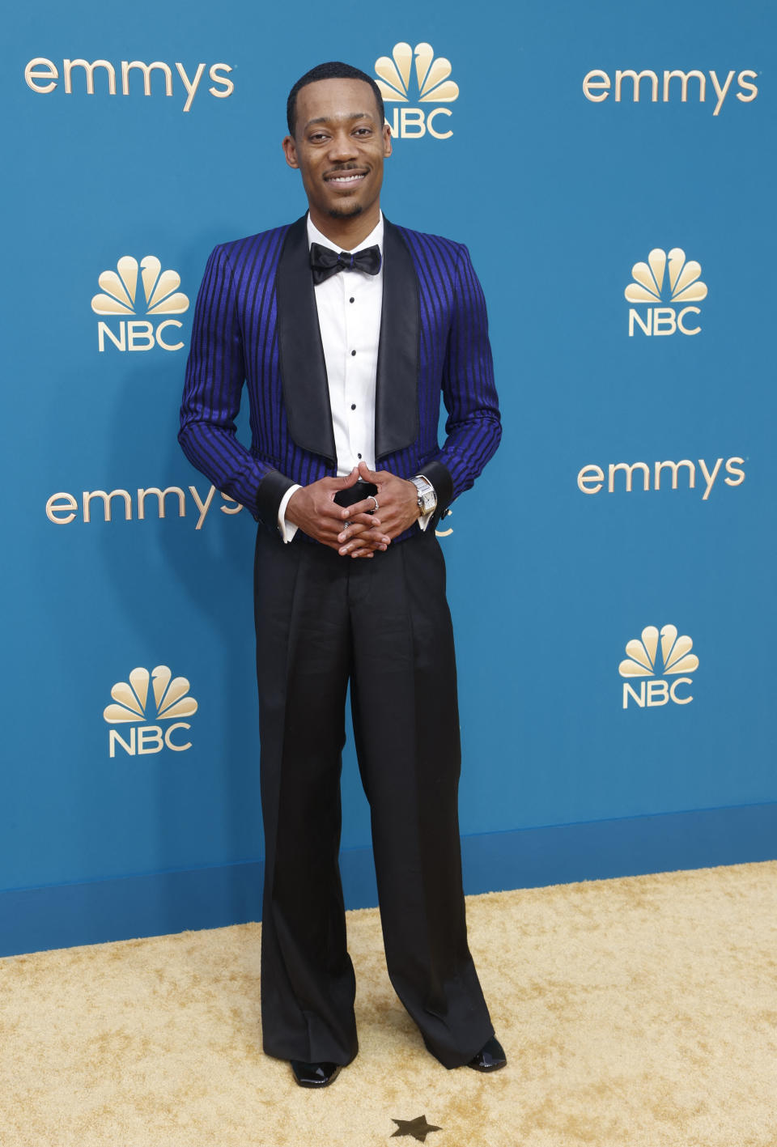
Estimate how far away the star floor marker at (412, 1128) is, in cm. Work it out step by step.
Edge pixels: (392, 1122), (438, 1130)
Actual span parallel to the image plane ≈ 8.2 cm
Span in pixels = √((438 - 392)² + (1130 - 1122)²) = 47 px
Focal length ≈ 1100 px
Depth = focal length × actual span / span in pixels = 1100 × 8.2 / 47 = 191.9 cm
